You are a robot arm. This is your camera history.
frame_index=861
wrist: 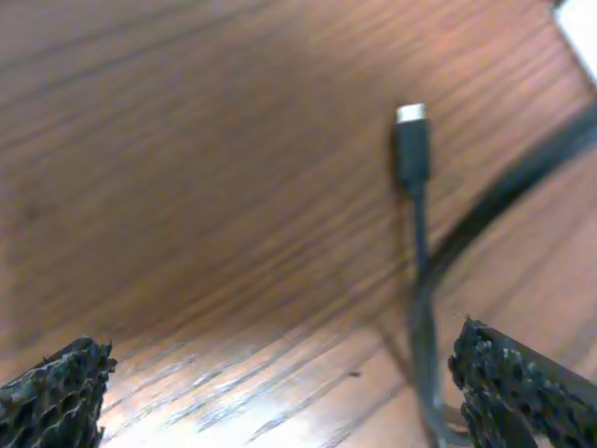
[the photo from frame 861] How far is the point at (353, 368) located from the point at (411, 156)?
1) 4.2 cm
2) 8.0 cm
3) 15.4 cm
2
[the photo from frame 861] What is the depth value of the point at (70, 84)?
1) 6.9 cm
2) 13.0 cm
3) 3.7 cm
2
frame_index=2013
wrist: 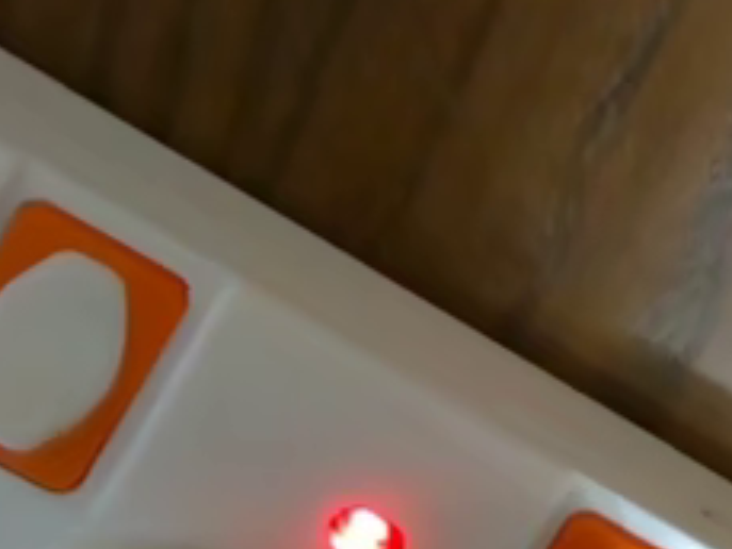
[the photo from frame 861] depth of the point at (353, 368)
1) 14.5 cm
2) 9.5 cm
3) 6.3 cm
1
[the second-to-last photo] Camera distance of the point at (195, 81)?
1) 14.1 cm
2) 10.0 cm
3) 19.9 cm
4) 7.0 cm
1
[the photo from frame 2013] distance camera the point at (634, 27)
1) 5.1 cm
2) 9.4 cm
2
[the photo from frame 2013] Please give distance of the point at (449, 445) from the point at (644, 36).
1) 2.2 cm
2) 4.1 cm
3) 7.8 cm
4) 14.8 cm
2
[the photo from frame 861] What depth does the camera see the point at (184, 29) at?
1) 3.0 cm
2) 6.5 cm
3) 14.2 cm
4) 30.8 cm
3
